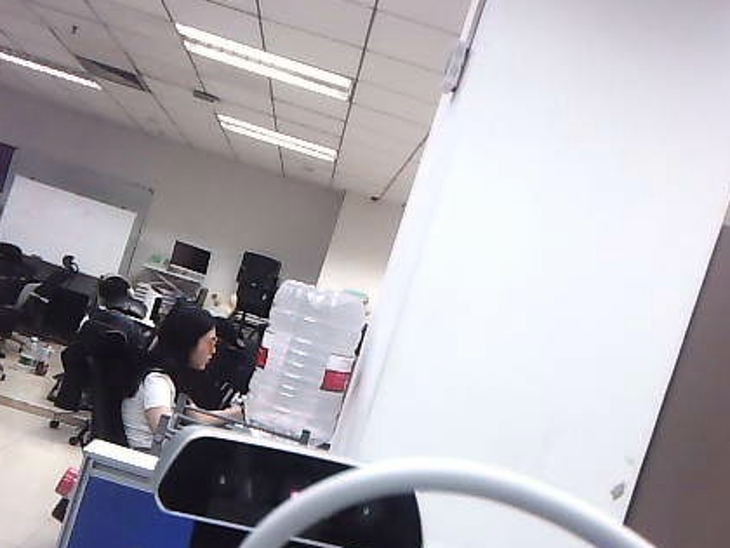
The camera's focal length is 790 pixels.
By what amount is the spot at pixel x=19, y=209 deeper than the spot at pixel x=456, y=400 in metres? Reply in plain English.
From the camera, the spot at pixel x=19, y=209 is more distant than the spot at pixel x=456, y=400 by 3.24 m.

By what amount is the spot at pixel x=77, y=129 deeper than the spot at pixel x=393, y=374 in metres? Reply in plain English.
From the camera, the spot at pixel x=77, y=129 is more distant than the spot at pixel x=393, y=374 by 3.55 m.

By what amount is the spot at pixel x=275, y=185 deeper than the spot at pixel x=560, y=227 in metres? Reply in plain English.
From the camera, the spot at pixel x=275, y=185 is more distant than the spot at pixel x=560, y=227 by 3.44 m.

